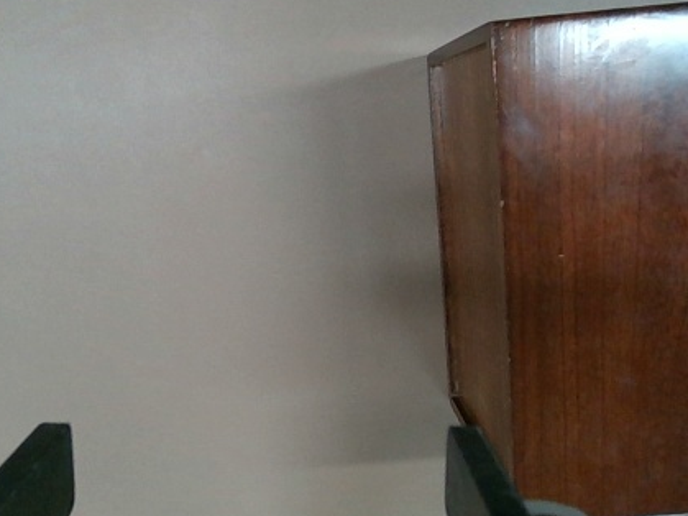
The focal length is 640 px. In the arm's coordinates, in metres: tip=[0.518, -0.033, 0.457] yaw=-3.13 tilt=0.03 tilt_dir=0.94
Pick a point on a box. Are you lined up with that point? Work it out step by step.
Box: pixel (655, 263)
Going straight down, the gripper lands at: (298, 229)
Offset right in the picture ≈ 0.236 m
Offset up in the picture ≈ 0.000 m
Picture right, in the arm's axes = (cos(yaw), sin(yaw)) = (cos(-3.13), sin(-3.13)) = (-1.000, -0.012)
Picture up, in the arm's axes = (-sin(yaw), cos(yaw)) = (0.012, -1.000)
Move = offset right · picture right + offset up · picture up = 0.236 · (-1.000, -0.012) + 0.000 · (0.012, -1.000) = (-0.236, -0.003) m
New position = tip + move = (0.518, -0.033) + (-0.236, -0.003) = (0.282, -0.036) m
Distance to move = √((-0.236)² + (-0.003)²) = 0.236 m
Lined up (within 0.02 m)? 0.236 ≥ 0.02, so no
